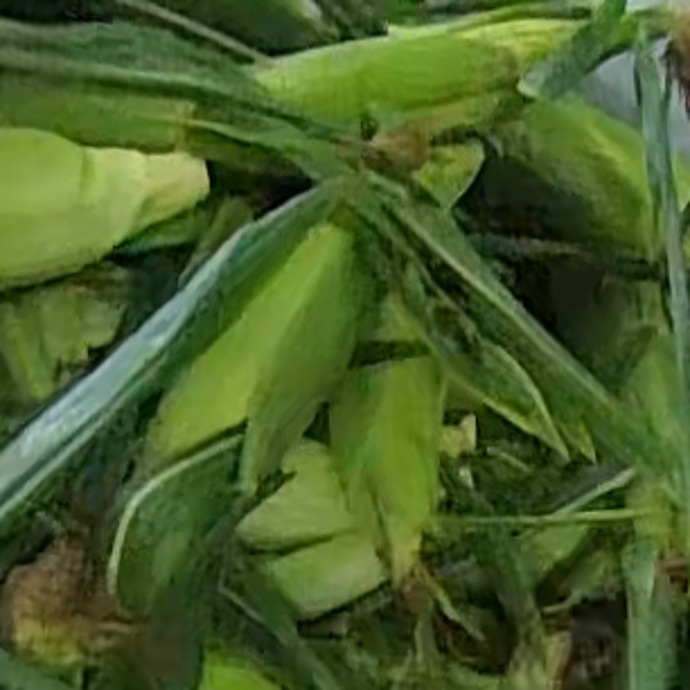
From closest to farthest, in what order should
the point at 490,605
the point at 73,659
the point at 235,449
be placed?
the point at 73,659, the point at 235,449, the point at 490,605

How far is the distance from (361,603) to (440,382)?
10.5 centimetres

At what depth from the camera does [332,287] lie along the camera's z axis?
605 mm

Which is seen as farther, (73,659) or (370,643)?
(370,643)

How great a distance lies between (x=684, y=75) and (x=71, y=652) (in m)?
0.363

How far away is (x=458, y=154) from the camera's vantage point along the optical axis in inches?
25.49

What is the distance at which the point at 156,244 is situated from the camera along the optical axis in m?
0.623

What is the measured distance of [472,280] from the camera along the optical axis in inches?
22.62

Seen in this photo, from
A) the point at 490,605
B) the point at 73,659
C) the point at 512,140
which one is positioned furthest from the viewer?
the point at 512,140

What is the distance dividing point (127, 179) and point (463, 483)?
0.671ft

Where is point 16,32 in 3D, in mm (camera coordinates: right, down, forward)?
(-147, -140, 616)

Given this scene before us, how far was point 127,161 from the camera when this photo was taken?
1.969 feet

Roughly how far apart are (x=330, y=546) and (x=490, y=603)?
75mm

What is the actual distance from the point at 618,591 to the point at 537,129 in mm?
227

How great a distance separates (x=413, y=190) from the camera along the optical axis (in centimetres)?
62.3

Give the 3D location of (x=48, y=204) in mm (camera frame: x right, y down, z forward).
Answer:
(-127, -60, 581)

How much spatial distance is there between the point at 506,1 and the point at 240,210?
0.534ft

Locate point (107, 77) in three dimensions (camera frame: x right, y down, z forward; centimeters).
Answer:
(-10.5, -11.8, 60.3)

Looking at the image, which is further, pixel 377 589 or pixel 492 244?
pixel 492 244

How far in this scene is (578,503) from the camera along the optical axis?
22.91 inches

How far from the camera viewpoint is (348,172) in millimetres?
609

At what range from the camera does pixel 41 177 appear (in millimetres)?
573
